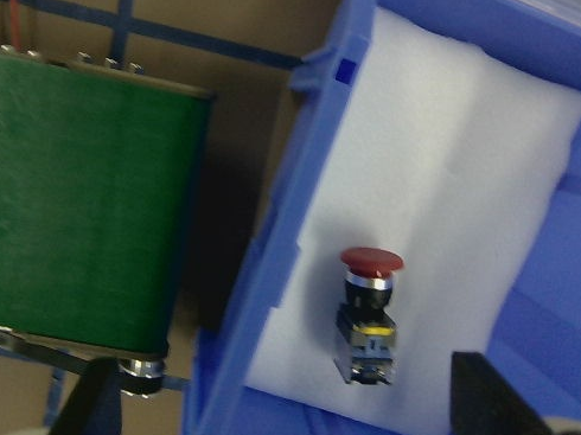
<question>Should the gripper go up or down in the onboard camera view so it's aimed squarely at the foam liner at x=447, y=161?
(a) up (b) down</question>
<answer>a</answer>
<question>right of the claw: the foam liner at x=447, y=161?
(a) No (b) Yes</question>
<answer>b</answer>
<question>how far is the foam liner at x=447, y=161 in front of gripper along the direction its pointing
(a) 29.5 cm (b) 20.5 cm (c) 42.5 cm (d) 14.3 cm</question>
<answer>b</answer>
